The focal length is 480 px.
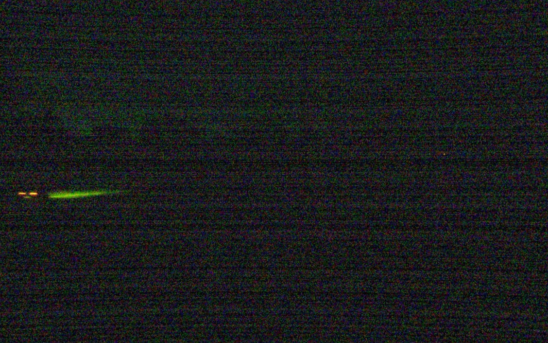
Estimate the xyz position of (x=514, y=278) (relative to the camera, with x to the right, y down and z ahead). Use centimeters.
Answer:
(403, 173, 826)

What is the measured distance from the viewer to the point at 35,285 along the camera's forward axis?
25.2ft

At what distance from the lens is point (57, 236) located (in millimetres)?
15988

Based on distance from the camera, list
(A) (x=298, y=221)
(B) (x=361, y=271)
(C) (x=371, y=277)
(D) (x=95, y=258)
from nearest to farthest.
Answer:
(C) (x=371, y=277), (B) (x=361, y=271), (D) (x=95, y=258), (A) (x=298, y=221)

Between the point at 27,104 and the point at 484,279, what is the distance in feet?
240

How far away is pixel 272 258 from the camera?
412 inches

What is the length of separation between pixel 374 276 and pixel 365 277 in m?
0.15

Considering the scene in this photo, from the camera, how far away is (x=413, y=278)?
26.0 feet

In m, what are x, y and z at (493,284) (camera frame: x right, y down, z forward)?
(3.26, 1.63, 7.29)

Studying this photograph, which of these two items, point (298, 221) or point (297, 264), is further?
point (298, 221)

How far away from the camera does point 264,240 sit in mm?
14946

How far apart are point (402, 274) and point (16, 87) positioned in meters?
70.1

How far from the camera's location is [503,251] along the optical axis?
1184cm

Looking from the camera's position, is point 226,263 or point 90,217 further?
point 90,217

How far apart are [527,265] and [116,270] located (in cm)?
822

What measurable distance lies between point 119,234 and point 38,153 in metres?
59.4

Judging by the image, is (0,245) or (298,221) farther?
(298,221)

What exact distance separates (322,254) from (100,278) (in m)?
5.25

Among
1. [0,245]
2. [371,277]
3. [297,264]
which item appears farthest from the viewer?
[0,245]

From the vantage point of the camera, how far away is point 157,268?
8057 millimetres

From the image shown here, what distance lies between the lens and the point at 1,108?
214 ft

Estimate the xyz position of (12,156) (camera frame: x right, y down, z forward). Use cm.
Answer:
(-3573, -201, 6320)

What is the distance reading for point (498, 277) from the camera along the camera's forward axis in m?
8.39
